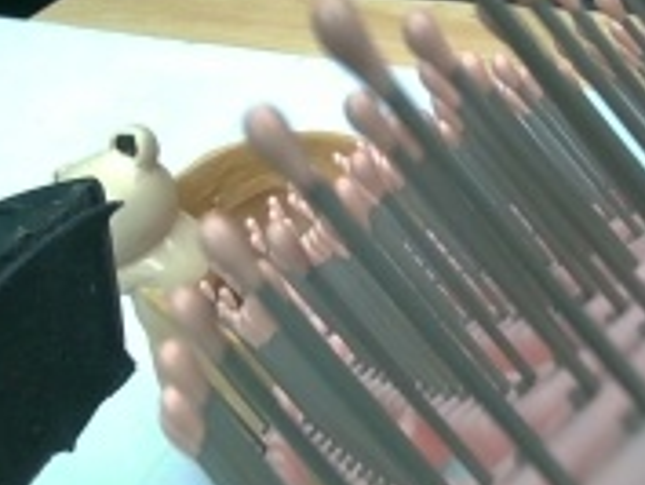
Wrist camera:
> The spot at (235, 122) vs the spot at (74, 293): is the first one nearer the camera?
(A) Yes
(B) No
(B)
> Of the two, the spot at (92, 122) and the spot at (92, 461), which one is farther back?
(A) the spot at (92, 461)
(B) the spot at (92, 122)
(B)
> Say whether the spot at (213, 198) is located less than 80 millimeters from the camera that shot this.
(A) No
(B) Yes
(A)
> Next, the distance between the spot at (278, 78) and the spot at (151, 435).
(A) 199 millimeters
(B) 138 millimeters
(A)
